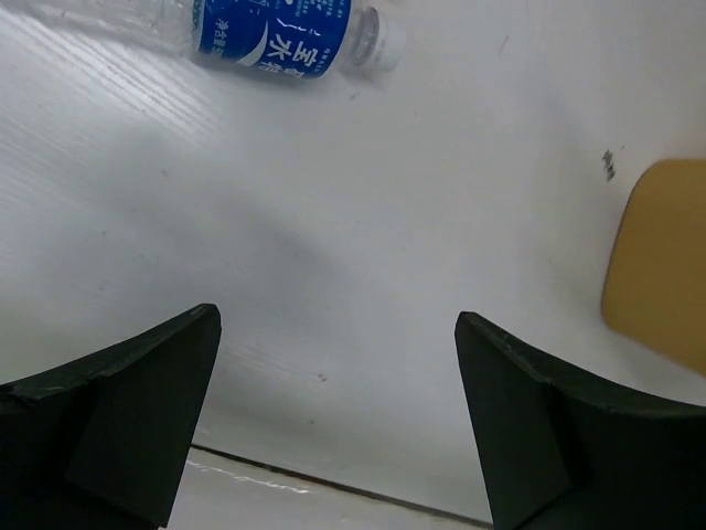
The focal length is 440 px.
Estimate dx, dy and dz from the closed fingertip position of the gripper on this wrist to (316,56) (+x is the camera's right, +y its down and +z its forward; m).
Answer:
(-0.013, -0.128, 0.077)

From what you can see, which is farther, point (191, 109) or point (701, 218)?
point (701, 218)

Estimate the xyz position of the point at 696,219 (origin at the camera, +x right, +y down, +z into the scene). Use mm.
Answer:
(304, -44, 379)

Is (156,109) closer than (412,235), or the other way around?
(156,109)

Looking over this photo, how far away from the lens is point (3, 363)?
250mm

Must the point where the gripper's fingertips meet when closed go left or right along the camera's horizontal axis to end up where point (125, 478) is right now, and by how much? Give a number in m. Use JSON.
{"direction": "left", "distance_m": 0.042}

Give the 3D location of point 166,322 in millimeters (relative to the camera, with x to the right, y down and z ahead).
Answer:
(-54, 15, 124)

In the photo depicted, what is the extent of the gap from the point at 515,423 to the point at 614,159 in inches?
16.26

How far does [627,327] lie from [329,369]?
322 millimetres

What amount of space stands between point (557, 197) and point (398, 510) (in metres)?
0.33

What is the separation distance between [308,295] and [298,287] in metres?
0.01

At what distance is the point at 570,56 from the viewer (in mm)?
360

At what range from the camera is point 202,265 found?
0.925 ft

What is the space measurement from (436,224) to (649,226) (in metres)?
0.23

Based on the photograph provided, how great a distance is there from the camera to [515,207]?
1.247 feet

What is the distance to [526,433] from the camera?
89 mm

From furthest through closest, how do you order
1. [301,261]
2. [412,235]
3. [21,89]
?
[412,235]
[301,261]
[21,89]

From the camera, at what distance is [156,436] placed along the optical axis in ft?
0.34

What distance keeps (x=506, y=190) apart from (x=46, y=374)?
35.5 centimetres

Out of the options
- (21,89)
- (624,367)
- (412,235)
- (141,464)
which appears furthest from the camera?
(624,367)

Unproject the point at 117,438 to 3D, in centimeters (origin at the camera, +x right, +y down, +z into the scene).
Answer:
(-4.8, 3.5, 8.8)

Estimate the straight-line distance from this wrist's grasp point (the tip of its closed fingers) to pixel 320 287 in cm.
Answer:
17.3

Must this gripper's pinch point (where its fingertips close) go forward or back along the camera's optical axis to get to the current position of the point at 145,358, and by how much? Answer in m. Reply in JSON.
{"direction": "back", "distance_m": 0.051}

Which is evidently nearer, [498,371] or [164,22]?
[498,371]

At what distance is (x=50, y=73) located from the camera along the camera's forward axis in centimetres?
22.3

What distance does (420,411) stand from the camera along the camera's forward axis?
39.8cm

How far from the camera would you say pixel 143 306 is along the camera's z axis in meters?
0.27
